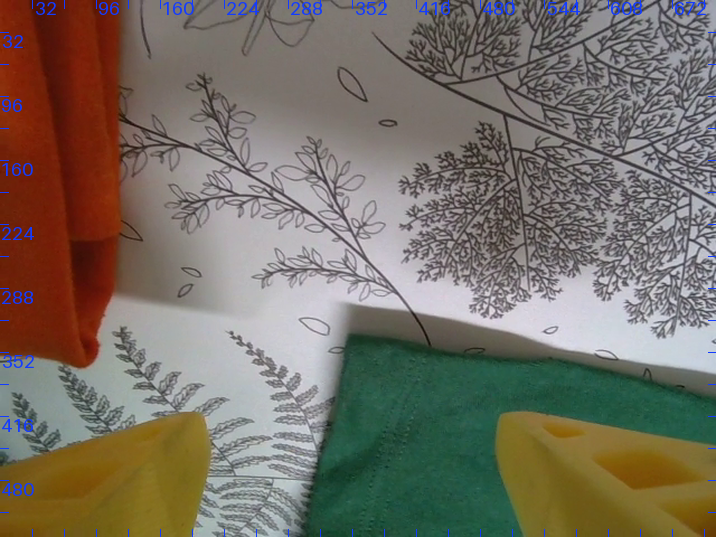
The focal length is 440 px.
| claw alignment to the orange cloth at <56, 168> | 60 millimeters left; 53 millimeters up |
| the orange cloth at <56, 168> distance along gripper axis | 12 millimeters |
